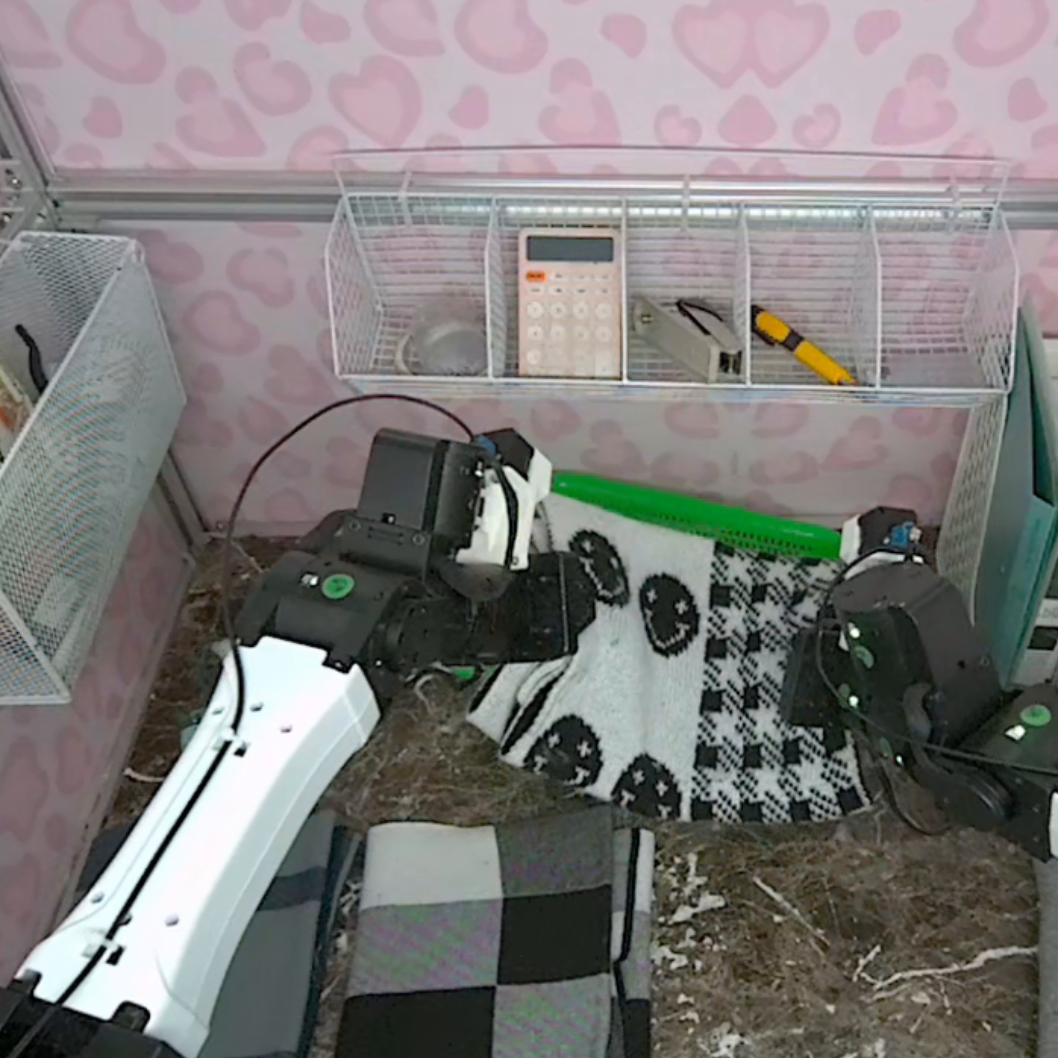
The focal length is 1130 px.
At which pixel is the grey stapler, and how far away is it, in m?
(713, 350), 0.909 m
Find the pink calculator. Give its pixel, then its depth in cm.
(570, 276), 96.4 cm
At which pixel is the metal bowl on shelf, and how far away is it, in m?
(440, 349), 0.963 m
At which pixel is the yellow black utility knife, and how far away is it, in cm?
(817, 361), 99.5 cm
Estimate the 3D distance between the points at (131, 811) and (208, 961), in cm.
63.9
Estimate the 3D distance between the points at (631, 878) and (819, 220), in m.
0.579
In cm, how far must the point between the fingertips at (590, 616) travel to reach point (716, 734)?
13.4
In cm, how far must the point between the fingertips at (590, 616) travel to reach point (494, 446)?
14.4
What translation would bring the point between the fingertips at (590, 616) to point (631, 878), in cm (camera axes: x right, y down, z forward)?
2.3, 22.0, 15.5
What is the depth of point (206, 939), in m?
0.457
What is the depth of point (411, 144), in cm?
95.3
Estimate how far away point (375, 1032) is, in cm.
88.1
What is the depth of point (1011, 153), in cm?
96.1
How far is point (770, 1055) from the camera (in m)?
0.873
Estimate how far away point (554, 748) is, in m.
0.779
